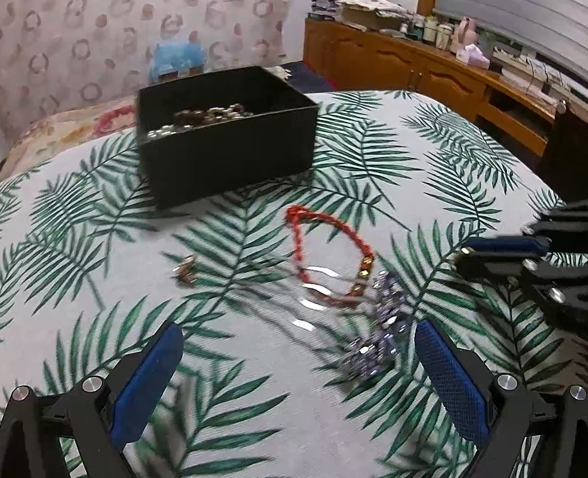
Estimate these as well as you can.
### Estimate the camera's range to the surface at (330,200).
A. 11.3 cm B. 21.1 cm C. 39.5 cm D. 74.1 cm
B.

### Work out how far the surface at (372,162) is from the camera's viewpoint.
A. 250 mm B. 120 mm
A.

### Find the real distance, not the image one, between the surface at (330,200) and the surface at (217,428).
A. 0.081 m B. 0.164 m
B.

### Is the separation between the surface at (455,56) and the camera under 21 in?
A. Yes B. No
B.

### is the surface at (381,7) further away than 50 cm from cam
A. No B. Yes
B.

